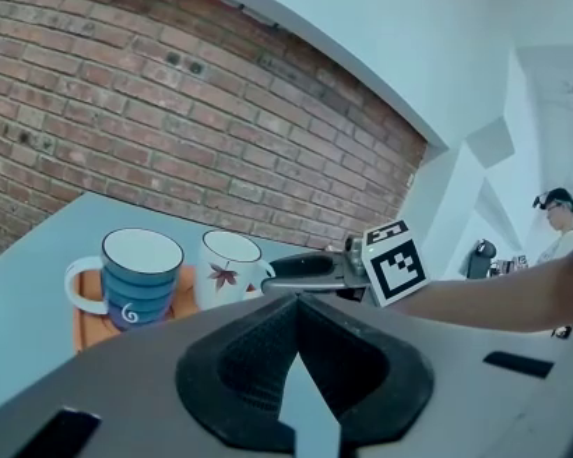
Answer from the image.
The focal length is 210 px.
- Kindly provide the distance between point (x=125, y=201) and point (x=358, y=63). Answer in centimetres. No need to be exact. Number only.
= 81
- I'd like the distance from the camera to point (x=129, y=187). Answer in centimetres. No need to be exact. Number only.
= 52
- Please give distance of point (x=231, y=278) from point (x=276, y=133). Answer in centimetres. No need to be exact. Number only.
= 52
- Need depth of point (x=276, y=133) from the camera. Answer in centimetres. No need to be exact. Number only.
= 62
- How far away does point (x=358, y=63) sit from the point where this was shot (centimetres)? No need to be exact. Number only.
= 50
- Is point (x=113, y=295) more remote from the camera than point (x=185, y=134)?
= No.
